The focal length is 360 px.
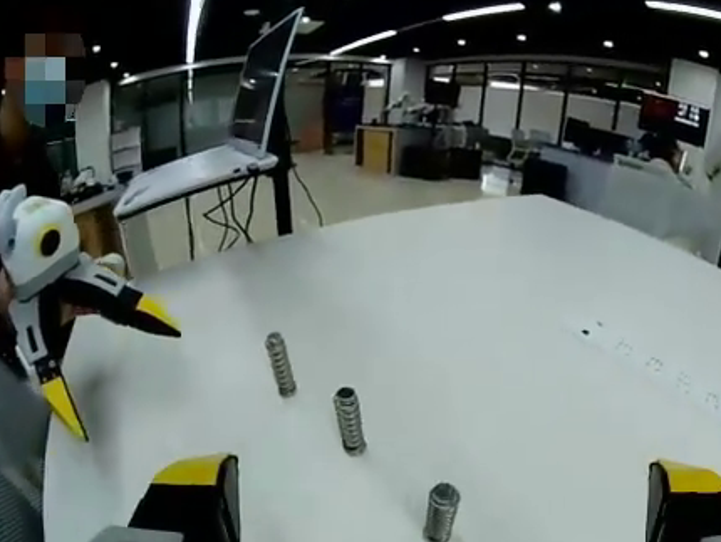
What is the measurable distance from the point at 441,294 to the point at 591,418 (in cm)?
23.9

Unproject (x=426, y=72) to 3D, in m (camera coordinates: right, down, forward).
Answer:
(1.064, -3.841, 6.029)

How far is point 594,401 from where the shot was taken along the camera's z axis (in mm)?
246

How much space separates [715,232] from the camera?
0.74m

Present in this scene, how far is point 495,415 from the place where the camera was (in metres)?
0.25

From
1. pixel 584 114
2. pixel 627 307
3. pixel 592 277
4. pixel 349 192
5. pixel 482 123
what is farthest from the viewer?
pixel 482 123

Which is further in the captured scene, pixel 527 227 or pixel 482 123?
pixel 482 123

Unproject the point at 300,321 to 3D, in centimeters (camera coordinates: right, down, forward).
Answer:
(-6.7, 5.4, 38.9)

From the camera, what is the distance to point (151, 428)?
0.25 metres

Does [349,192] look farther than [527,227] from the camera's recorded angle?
Yes

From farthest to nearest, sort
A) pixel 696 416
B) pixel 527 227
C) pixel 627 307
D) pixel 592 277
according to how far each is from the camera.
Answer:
pixel 527 227 > pixel 592 277 > pixel 627 307 > pixel 696 416

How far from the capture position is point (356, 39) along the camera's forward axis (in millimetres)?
5425

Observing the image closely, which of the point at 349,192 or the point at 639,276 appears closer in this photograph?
the point at 639,276

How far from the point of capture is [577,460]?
19.6 centimetres

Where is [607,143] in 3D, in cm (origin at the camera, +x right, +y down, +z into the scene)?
(328.7, -191.7, 385.2)

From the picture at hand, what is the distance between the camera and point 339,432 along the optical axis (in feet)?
0.81

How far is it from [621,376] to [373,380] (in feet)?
0.80

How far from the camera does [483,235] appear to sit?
24.81 inches

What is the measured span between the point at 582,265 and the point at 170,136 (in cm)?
668.8

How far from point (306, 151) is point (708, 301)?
21.329ft

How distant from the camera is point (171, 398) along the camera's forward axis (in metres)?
0.28

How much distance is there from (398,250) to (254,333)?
276 mm

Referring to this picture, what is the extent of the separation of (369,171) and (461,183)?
139.0 cm
